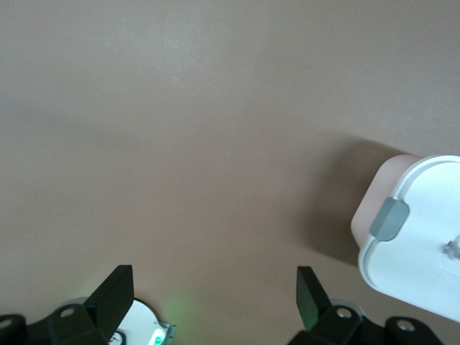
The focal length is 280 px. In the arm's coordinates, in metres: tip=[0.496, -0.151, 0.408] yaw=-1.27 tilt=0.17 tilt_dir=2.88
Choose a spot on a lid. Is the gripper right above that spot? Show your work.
Lid: pixel (410, 255)
Going straight down, the gripper lands at: (244, 163)
Error right in the picture: about 0.236 m
Error up in the picture: about -0.100 m
Picture right, in the arm's axes = (cos(yaw), sin(yaw)) = (cos(-1.27), sin(-1.27)) = (0.296, -0.955)
Picture up, in the arm's axes = (-sin(yaw), cos(yaw)) = (0.955, 0.296)
Move = error right * picture right + error up * picture up = 0.236 * (0.296, -0.955) + (-0.100) * (0.955, 0.296) = (-0.026, -0.255) m
New position = tip + move = (0.496, -0.151) + (-0.026, -0.255) = (0.470, -0.406) m
Length of the move = sqrt((-0.026)^2 + (-0.255)^2) = 0.256 m
Lined up (within 0.02 m)? 0.256 >= 0.02, so no
